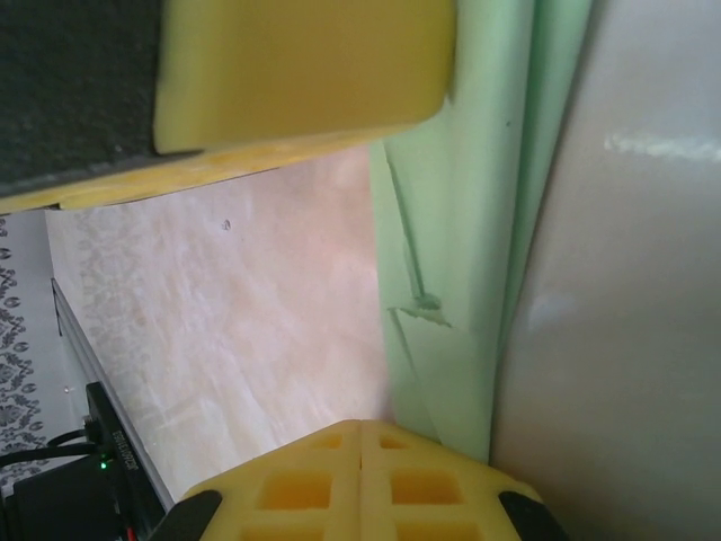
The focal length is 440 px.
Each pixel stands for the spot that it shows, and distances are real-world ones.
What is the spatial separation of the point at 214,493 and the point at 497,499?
4.0cm

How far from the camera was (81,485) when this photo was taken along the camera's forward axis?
11.17 inches

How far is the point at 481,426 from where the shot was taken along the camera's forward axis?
0.239ft

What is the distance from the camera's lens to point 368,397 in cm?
9.6

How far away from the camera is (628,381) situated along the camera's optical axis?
0.182 feet

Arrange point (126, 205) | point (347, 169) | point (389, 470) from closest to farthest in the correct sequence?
point (389, 470)
point (347, 169)
point (126, 205)

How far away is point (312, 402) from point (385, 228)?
0.181 feet

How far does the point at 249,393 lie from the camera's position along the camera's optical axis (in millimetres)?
142

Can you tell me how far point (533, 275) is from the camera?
0.063 meters

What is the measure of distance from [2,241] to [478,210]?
555 millimetres

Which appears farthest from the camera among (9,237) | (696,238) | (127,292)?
(9,237)

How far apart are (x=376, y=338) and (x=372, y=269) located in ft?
0.047

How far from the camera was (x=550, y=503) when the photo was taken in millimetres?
67

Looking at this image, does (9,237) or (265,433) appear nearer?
(265,433)

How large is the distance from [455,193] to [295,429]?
86 millimetres

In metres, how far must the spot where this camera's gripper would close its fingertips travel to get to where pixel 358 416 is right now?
0.007

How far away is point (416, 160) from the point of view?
73 mm

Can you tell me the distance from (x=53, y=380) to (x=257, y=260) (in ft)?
1.842

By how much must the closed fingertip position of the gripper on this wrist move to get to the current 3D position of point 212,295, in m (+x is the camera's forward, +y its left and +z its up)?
(0.059, 0.052, 0.028)

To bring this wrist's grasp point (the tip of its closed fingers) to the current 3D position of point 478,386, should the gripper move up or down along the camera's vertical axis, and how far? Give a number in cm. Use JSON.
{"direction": "up", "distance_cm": 1.7}

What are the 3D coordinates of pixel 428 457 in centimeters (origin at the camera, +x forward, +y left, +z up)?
(7.3, -1.1, -3.0)

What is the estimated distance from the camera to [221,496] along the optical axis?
62 mm

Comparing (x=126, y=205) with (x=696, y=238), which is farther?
(x=126, y=205)

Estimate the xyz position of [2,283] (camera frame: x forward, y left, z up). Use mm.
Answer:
(473, 387, -9)

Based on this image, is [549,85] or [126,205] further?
[126,205]

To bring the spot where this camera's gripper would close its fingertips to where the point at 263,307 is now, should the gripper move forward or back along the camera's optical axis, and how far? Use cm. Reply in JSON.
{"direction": "forward", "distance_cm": 3.3}

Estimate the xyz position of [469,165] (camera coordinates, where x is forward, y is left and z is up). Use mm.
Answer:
(61, -15, 15)
